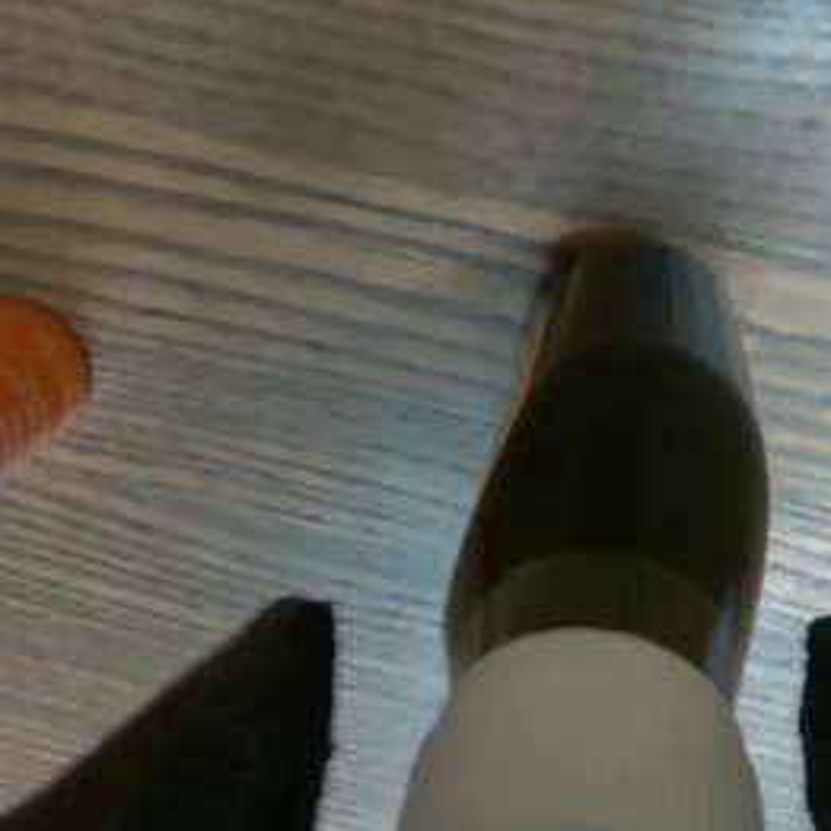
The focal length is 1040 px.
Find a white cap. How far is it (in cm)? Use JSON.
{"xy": [584, 765], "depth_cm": 7.2}
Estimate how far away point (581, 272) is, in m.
0.163
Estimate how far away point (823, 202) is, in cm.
16.7
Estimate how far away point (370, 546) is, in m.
0.194
